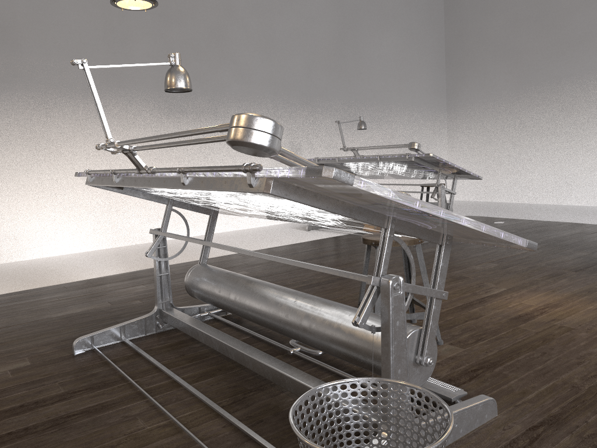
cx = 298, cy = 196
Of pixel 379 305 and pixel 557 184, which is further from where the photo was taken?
pixel 557 184

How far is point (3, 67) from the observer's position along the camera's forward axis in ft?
17.2

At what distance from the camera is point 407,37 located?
29.3ft

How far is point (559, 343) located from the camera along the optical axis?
244 cm

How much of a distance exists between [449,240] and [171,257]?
167cm

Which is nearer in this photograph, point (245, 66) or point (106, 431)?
point (106, 431)

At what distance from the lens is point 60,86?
5.59m

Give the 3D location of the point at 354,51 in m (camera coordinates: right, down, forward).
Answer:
(0.89, -2.30, 8.19)

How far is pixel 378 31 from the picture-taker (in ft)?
27.9

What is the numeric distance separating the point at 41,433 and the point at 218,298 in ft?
3.12

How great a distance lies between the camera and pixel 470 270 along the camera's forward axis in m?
4.00

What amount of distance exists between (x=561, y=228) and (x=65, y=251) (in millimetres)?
5514

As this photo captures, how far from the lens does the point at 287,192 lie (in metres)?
1.31

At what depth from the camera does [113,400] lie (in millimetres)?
2067

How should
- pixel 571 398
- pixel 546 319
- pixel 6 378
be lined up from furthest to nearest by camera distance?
pixel 546 319 > pixel 6 378 > pixel 571 398

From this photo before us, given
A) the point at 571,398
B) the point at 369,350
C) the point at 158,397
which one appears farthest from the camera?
the point at 158,397

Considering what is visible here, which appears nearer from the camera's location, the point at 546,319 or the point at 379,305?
the point at 379,305

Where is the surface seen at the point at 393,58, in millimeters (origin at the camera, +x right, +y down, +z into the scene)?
(1613, -2340, 8737)

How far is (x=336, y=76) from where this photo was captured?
7969 millimetres

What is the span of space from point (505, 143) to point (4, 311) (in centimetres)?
780

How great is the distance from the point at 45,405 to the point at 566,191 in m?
7.94

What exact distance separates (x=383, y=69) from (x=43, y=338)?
23.1 ft

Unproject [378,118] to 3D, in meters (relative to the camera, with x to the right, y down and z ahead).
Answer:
(1.33, -1.30, 8.56)
